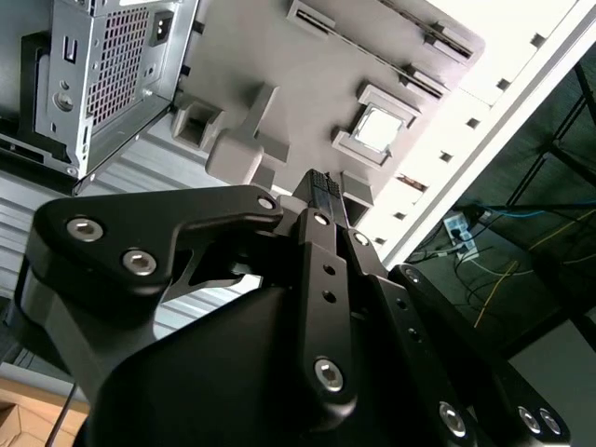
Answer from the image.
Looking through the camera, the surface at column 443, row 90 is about 308 millimetres away.
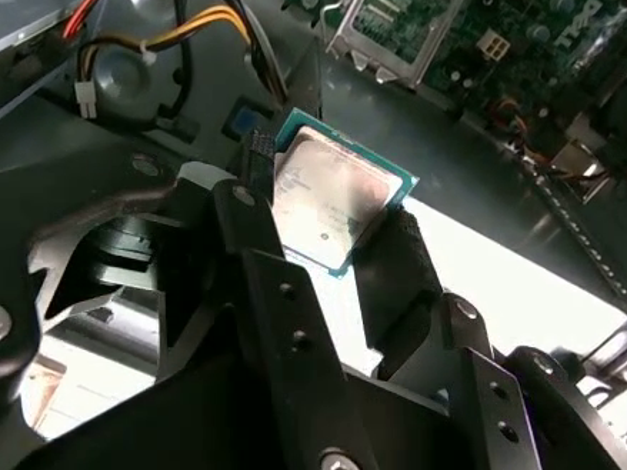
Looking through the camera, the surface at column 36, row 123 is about 278 millimetres away.
